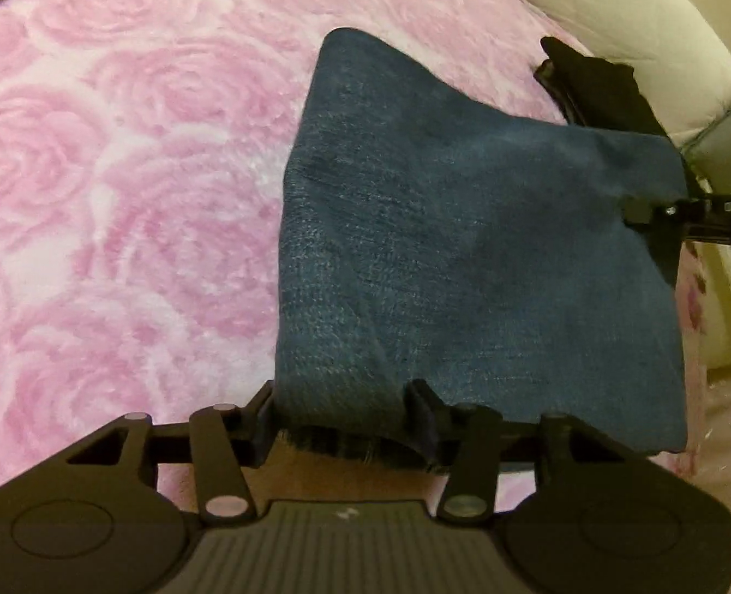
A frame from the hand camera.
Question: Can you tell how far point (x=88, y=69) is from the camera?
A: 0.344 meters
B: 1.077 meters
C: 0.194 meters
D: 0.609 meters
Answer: C

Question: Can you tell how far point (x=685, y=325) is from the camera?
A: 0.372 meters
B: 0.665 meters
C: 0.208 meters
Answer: A

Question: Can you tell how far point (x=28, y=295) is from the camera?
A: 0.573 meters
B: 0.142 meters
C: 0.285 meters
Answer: B

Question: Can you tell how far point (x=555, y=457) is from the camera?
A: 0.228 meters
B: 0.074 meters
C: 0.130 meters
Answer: B

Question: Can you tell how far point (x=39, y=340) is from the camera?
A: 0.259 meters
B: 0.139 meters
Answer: B

